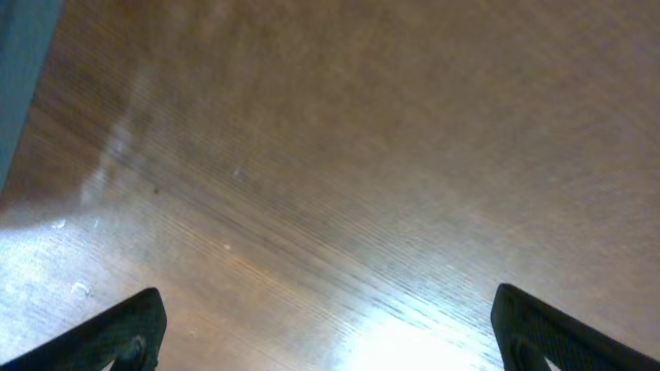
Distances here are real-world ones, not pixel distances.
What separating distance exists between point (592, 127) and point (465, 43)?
0.08 m

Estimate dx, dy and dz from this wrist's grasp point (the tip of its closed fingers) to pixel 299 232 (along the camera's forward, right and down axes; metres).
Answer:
(0.099, -0.017, -0.007)

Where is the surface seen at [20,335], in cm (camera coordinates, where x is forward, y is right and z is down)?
(23.4, -21.9, 10.5)

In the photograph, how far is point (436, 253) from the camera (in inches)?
7.54

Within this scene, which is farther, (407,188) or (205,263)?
(205,263)

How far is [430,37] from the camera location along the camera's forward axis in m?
0.16

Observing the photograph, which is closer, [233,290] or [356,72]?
[356,72]

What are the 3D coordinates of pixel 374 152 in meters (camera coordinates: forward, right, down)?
(0.177, 0.023, -0.018)

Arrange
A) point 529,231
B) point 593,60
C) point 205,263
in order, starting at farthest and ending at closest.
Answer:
point 205,263 > point 529,231 > point 593,60

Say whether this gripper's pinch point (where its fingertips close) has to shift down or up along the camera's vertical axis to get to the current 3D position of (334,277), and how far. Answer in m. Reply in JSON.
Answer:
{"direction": "down", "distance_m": 0.021}

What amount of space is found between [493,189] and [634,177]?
0.232ft

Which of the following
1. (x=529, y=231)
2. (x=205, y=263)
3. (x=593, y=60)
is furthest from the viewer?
(x=205, y=263)

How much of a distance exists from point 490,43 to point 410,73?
0.04m

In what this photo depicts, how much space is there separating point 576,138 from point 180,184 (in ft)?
0.70

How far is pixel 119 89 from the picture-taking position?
0.581 ft

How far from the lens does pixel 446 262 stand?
193 mm

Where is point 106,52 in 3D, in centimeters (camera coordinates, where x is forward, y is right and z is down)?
(17.2, -11.6, -7.0)

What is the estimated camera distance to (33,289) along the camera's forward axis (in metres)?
0.22

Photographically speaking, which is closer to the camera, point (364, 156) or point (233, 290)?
point (364, 156)

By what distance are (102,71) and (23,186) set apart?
91 mm

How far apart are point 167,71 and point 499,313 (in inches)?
7.13

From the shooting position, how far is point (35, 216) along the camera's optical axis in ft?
0.67

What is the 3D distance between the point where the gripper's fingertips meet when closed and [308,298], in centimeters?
11.8

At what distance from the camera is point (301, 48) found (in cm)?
16.5

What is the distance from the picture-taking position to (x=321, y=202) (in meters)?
0.19

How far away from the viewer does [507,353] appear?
8.6 cm

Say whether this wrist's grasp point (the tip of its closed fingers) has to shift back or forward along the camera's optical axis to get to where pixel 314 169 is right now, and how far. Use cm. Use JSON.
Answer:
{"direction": "forward", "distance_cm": 8.7}
